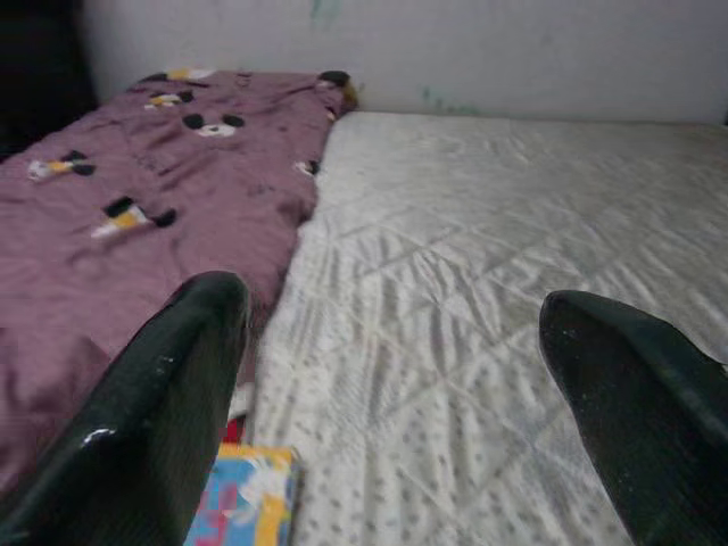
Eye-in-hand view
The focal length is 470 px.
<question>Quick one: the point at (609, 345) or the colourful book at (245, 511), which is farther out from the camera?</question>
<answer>colourful book at (245, 511)</answer>
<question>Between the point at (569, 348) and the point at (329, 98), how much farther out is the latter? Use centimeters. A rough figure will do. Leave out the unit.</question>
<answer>108</answer>
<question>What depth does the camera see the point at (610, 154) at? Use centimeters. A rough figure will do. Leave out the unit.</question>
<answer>102</answer>
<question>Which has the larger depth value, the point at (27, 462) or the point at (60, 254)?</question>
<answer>point at (60, 254)</answer>
